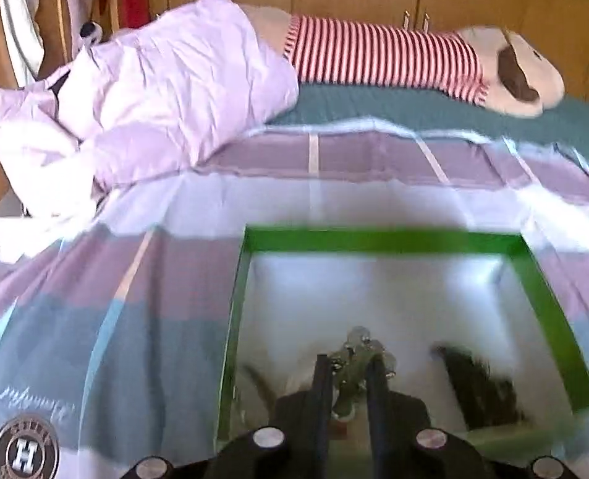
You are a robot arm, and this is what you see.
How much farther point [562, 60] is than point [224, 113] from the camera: 44.8 cm.
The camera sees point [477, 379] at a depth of 28.2 cm.
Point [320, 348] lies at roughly 33.7 cm from the camera.
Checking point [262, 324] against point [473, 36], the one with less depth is point [262, 324].
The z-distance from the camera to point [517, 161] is 62.0 cm.
